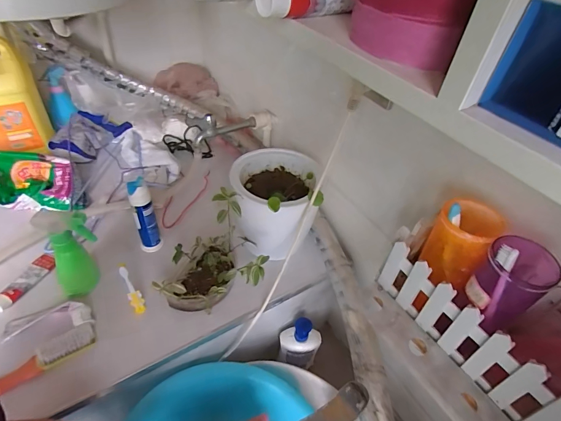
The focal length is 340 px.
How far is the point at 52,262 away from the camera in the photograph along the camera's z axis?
0.665 meters

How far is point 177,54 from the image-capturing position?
3.426 feet

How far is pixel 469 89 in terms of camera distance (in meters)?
0.192

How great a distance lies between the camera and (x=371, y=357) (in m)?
0.596

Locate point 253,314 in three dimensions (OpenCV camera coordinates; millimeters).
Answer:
(-50, 195, 644)

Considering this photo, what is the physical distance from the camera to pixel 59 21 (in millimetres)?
742

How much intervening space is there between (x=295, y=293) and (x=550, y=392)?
42.2cm

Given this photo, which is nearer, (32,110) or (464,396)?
(464,396)

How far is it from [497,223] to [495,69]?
0.858 feet

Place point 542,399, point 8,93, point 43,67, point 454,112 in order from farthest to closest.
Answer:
1. point 43,67
2. point 8,93
3. point 542,399
4. point 454,112

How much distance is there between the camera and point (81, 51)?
87.0 cm

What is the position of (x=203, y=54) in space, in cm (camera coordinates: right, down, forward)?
(-23.1, -46.8, 103.0)

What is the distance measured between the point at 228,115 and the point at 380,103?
23.51 inches

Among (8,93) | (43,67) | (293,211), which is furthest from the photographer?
(43,67)

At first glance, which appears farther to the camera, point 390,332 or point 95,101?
point 95,101

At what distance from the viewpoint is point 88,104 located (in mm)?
941

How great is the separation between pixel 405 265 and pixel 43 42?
3.093 feet

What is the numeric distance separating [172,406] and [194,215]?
43.5cm

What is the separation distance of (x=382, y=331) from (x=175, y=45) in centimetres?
95.1

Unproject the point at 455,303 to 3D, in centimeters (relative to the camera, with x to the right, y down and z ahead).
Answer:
(20.4, 10.8, 40.1)

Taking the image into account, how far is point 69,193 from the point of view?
0.786 m

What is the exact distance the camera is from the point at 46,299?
2.098ft

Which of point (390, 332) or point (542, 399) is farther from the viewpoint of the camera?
point (390, 332)
